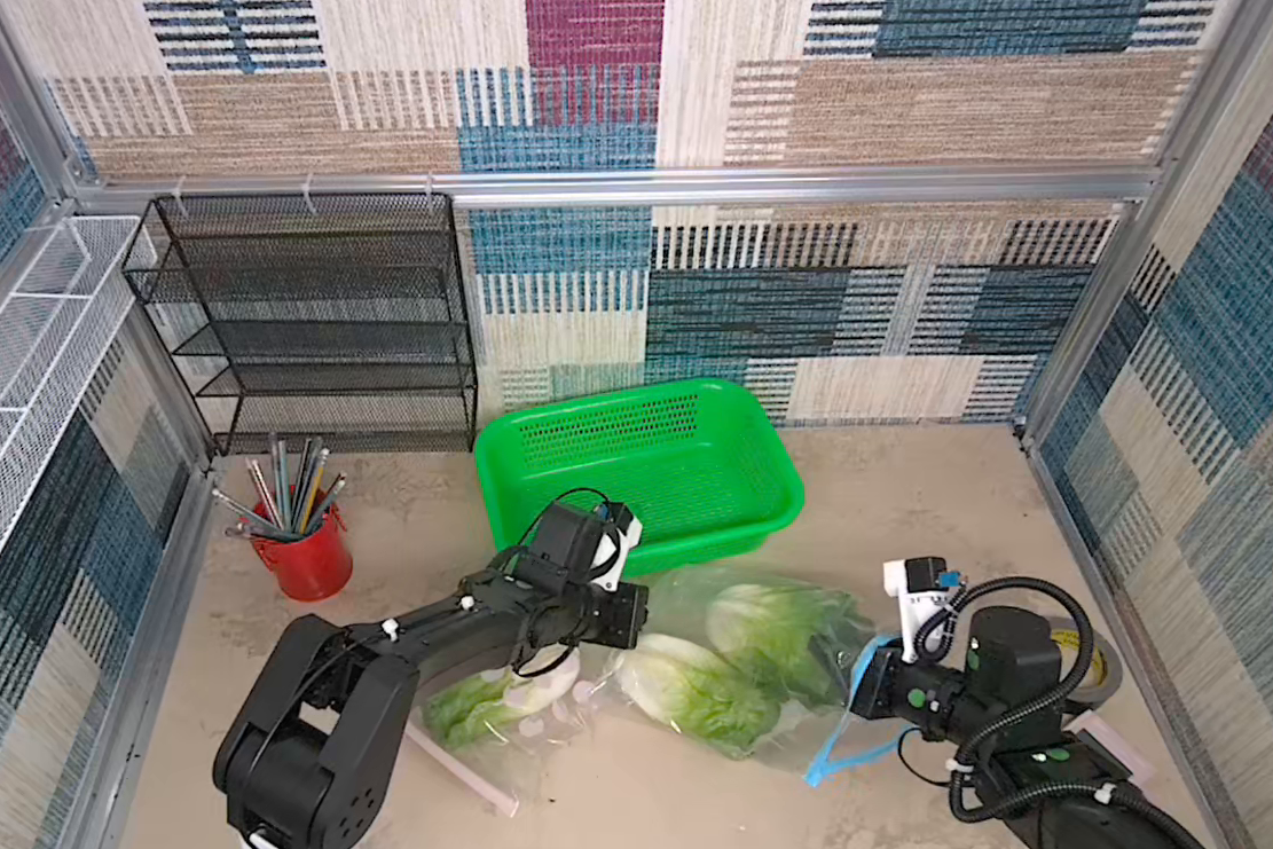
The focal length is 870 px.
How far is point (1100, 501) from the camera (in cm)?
111.8
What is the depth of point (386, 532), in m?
1.14
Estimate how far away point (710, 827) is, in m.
0.88
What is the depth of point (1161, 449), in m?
1.00
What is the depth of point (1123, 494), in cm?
107.6
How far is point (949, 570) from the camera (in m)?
0.77
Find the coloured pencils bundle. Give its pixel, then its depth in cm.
(306, 503), 102.4 cm
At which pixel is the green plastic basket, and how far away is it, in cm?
(693, 466), 119.0 cm
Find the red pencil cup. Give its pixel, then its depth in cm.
(314, 566), 106.0 cm
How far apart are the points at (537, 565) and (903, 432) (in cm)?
69.0
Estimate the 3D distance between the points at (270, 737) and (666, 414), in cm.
75.7
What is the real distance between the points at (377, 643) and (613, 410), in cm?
64.1
